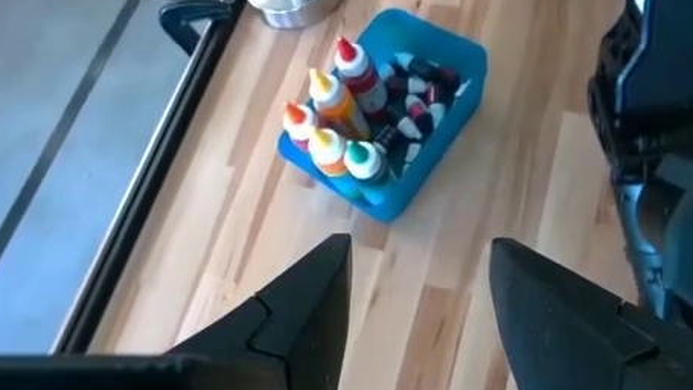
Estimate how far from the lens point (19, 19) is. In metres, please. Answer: I'd say 2.279 m.
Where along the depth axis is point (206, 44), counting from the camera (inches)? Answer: Approximately 24.5 in.
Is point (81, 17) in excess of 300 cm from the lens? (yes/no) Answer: No.
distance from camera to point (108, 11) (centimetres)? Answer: Roughly 211.8 cm from the viewpoint.
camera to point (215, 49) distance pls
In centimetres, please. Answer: I'd say 62.1 cm.
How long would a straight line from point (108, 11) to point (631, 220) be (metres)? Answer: Around 2.302 m, point to point.
